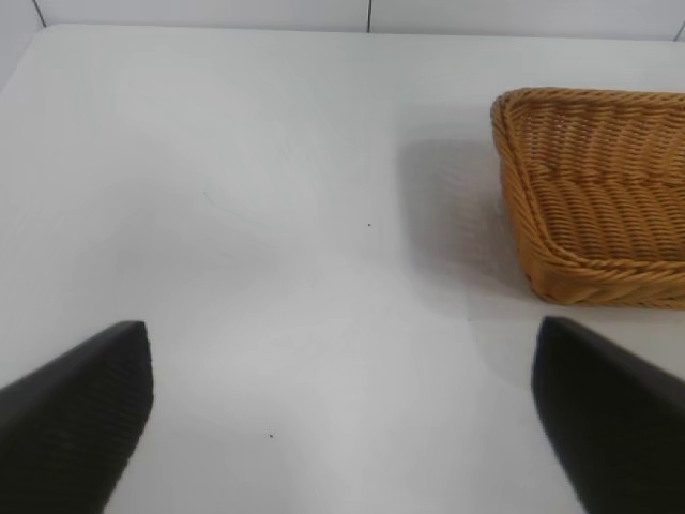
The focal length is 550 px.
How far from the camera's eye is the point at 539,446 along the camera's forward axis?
1.214 ft

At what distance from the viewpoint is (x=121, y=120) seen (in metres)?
0.55

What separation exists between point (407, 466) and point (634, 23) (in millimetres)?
628

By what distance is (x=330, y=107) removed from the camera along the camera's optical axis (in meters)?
0.58

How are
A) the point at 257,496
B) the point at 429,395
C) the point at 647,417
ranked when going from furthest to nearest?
1. the point at 429,395
2. the point at 257,496
3. the point at 647,417

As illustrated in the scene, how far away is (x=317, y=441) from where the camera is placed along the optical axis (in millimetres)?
361

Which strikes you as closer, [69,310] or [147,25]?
[69,310]

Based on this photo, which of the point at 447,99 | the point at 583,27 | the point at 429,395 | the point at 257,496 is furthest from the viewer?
the point at 583,27

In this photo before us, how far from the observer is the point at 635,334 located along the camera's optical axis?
1.405 feet

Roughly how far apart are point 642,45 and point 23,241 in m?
0.73

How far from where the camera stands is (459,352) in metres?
0.41

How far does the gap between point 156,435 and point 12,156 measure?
309mm

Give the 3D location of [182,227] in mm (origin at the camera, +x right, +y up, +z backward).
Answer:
(-141, 12, -467)

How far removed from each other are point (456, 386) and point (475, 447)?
4.3 centimetres

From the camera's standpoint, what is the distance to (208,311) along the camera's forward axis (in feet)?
1.37

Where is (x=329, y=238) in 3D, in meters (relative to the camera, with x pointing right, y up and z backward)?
(-0.017, 0.003, -0.471)

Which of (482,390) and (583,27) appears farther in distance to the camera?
(583,27)

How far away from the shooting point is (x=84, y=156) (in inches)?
20.12

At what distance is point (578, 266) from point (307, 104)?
33.7cm

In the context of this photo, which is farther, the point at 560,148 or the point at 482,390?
the point at 560,148

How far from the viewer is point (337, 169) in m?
0.52

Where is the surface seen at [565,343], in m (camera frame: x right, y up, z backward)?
(0.043, -0.020, -0.109)

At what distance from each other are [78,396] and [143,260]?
0.37 meters
